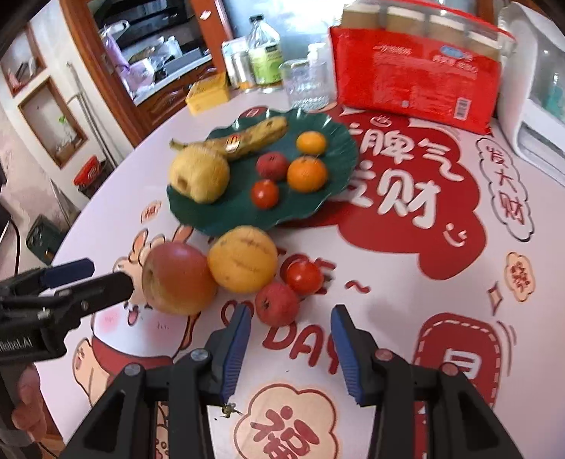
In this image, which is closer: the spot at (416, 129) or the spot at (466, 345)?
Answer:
The spot at (466, 345).
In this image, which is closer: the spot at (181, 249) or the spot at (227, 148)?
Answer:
The spot at (181, 249).
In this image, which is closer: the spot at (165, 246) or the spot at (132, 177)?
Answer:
The spot at (165, 246).
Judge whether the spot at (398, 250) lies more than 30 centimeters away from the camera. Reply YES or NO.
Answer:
NO.
